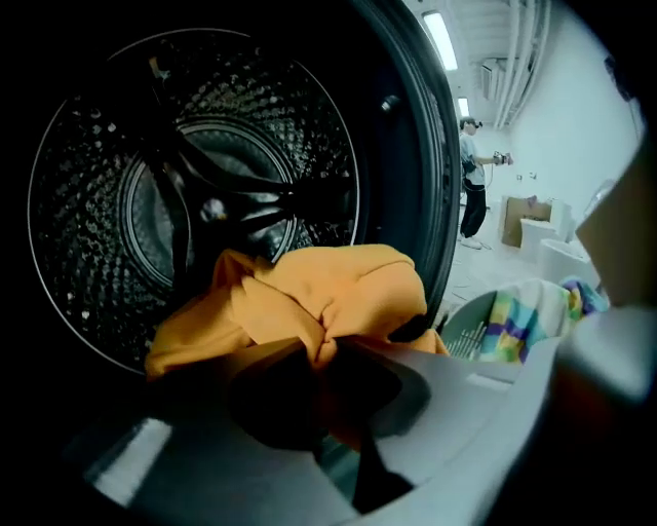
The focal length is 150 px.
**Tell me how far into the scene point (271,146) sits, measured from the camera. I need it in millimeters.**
386 mm.

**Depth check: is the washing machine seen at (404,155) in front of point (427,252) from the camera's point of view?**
Yep.

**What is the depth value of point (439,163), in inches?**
4.4 in.

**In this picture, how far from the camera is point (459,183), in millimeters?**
141 mm.

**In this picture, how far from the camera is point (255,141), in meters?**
0.355 m.

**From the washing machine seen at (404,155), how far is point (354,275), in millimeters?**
113 mm.

